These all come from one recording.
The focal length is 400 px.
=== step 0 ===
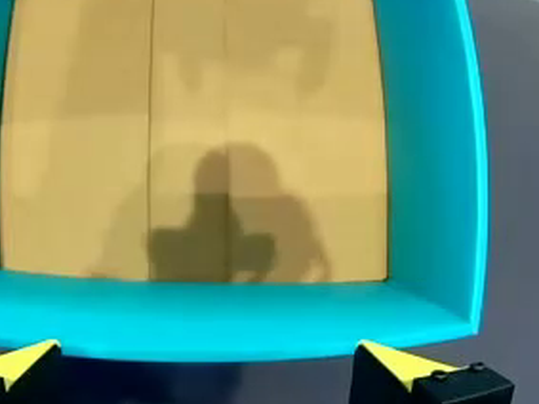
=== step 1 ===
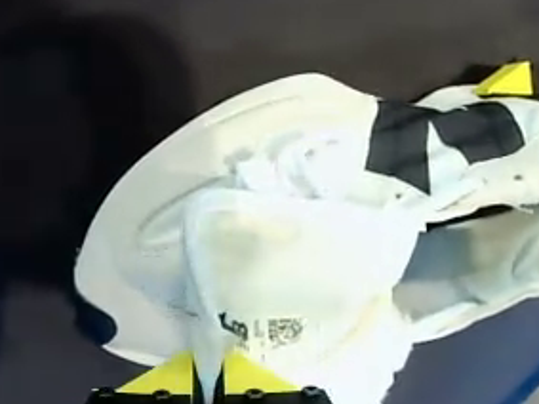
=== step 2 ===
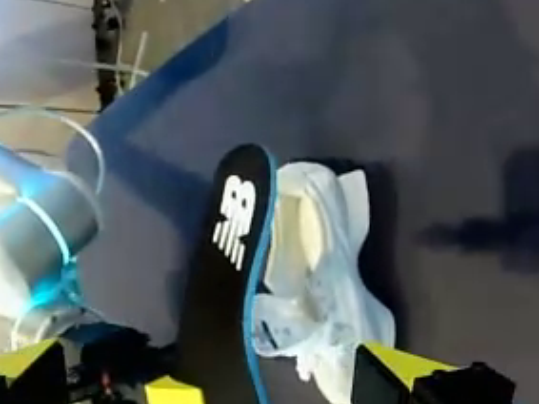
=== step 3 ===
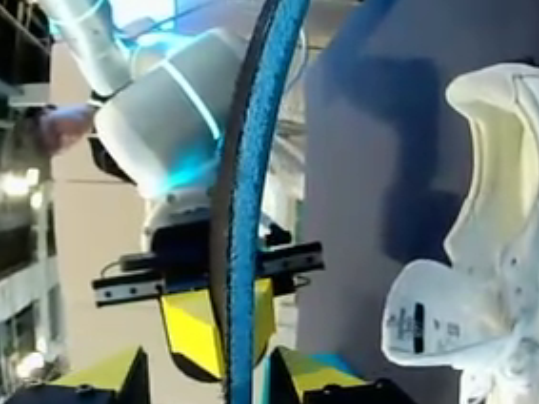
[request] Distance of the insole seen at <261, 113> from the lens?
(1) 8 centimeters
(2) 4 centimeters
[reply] (1) 8 centimeters
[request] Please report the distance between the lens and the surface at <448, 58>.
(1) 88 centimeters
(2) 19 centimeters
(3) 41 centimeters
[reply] (3) 41 centimeters
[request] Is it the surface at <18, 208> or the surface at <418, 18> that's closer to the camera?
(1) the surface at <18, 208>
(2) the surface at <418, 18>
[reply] (2) the surface at <418, 18>
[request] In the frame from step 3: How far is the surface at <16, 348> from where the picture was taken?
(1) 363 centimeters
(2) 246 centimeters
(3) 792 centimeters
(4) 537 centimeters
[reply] (4) 537 centimeters
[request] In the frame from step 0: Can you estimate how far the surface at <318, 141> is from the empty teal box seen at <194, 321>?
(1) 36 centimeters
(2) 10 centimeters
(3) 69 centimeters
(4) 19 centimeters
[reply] (4) 19 centimeters
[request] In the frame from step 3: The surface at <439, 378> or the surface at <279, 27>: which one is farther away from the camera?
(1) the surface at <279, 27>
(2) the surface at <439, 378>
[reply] (2) the surface at <439, 378>
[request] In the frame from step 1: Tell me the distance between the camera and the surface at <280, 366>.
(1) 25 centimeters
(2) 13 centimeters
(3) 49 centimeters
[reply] (2) 13 centimeters
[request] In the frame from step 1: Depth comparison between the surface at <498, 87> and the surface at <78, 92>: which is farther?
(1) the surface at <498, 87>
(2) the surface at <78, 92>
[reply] (1) the surface at <498, 87>
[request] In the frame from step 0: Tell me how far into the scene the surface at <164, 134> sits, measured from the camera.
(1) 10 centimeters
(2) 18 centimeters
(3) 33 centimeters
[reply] (3) 33 centimeters
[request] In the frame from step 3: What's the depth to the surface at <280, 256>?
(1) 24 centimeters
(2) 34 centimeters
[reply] (1) 24 centimeters
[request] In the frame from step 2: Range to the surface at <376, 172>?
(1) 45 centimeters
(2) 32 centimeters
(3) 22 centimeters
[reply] (1) 45 centimeters
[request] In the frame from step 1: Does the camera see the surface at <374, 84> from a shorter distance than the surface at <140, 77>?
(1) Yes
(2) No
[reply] (2) No
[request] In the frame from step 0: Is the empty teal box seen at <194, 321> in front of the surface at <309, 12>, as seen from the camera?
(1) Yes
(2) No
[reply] (1) Yes
